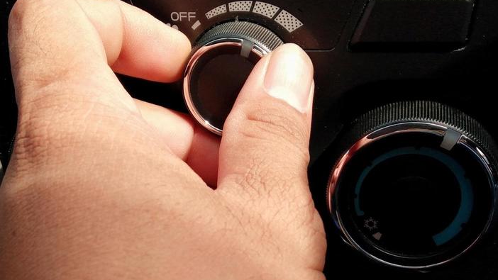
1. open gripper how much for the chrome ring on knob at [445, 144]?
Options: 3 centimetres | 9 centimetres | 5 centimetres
5 centimetres
